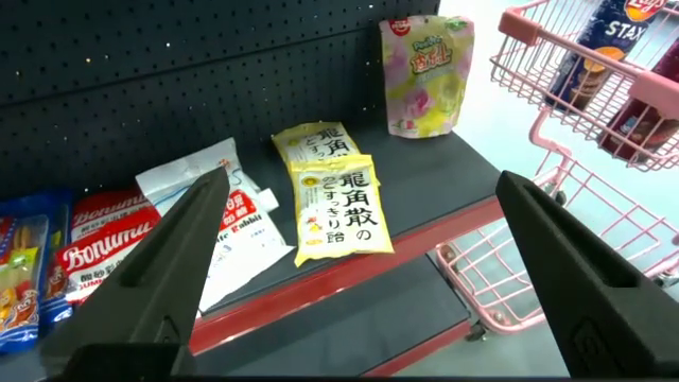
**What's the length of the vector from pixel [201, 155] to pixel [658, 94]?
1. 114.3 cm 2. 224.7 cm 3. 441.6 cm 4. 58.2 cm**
4

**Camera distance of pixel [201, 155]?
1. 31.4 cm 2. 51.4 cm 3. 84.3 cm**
2

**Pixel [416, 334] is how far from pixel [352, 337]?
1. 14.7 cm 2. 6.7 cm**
1

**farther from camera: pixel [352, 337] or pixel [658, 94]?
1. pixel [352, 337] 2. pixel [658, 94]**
1

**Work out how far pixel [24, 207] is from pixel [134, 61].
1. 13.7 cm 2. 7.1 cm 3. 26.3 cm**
3

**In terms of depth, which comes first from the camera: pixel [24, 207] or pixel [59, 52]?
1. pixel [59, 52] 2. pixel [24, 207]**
1

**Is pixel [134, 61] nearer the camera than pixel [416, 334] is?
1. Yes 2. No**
1

